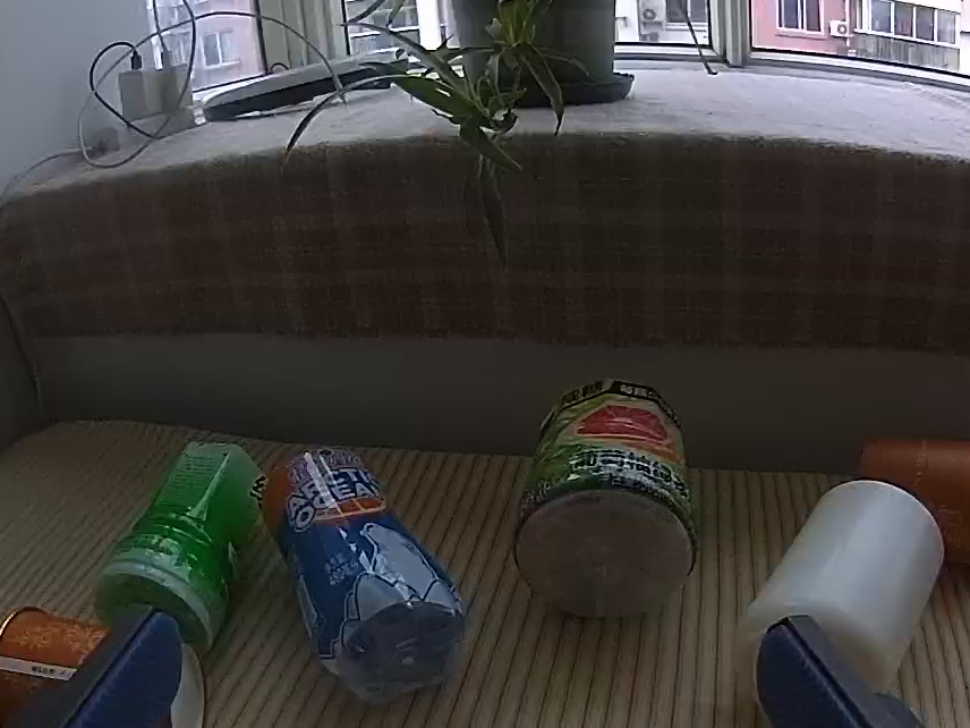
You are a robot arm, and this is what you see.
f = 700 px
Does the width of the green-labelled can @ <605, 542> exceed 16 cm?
No
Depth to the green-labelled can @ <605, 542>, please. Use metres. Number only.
0.299
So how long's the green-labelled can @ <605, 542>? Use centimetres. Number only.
11.9
